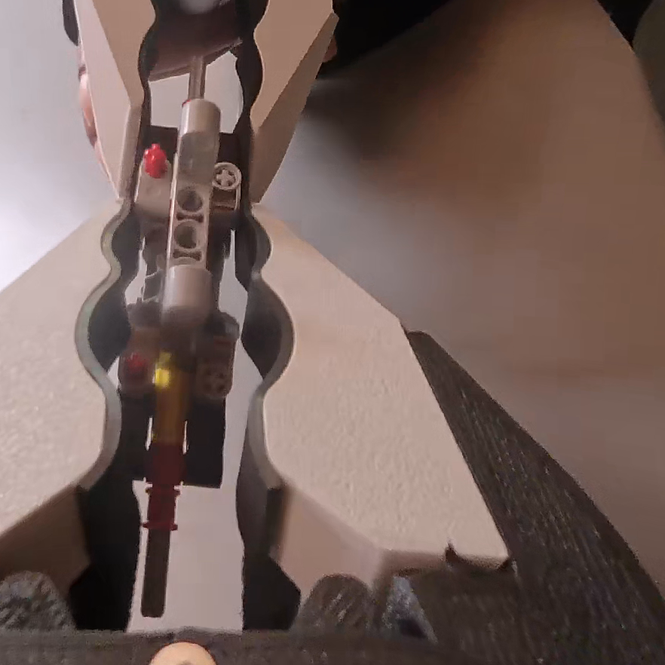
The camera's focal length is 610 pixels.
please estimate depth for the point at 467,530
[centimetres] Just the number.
7.5
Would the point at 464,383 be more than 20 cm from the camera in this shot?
No.
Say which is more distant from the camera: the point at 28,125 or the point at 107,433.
point at 28,125
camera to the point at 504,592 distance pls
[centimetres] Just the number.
7.0
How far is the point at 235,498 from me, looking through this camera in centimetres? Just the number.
20.9
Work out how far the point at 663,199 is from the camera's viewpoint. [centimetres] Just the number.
23.0
